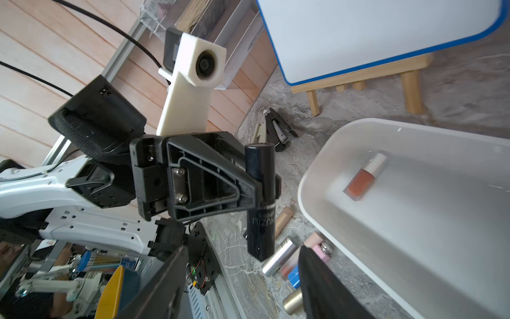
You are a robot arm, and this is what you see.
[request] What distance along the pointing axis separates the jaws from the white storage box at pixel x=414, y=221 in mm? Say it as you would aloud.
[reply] One hundred millimetres.
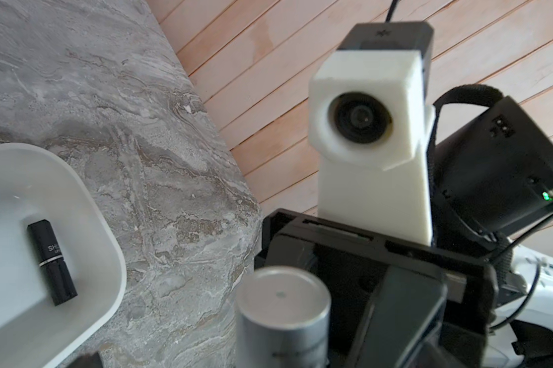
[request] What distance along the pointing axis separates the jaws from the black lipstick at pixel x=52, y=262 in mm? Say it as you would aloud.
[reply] One hundred eighty millimetres.
